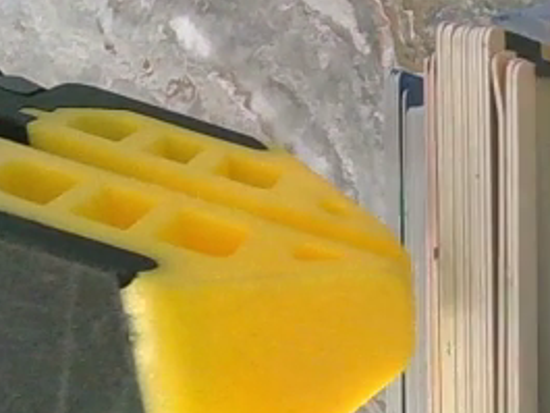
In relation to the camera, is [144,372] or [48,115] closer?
[144,372]

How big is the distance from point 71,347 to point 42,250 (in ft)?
0.039

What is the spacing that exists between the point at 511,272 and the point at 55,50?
35.5 cm

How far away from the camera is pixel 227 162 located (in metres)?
0.127

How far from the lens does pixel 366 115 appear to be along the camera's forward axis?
0.283 meters

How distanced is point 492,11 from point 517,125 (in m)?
0.128

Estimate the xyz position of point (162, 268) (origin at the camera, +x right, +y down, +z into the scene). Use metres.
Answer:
(-0.013, 0.007, 0.093)

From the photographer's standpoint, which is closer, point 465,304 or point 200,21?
point 465,304

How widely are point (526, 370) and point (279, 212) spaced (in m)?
0.052

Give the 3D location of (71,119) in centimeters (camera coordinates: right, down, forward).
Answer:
(-3.2, -1.4, 12.7)

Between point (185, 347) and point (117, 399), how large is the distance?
11 millimetres

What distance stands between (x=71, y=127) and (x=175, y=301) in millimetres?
45

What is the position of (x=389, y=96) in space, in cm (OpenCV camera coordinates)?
(3.9, -3.8, 27.6)

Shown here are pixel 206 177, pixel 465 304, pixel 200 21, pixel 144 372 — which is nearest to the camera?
pixel 144 372

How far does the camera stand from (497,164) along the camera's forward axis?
135mm

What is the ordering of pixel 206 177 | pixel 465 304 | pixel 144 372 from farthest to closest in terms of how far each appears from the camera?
pixel 465 304 → pixel 206 177 → pixel 144 372

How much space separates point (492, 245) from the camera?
0.446 ft

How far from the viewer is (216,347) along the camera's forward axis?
0.094 m

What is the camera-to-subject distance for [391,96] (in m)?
0.276

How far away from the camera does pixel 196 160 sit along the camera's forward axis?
0.125 metres

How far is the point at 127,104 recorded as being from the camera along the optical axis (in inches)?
5.48

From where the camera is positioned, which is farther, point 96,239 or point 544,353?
point 544,353

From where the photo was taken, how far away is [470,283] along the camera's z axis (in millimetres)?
140
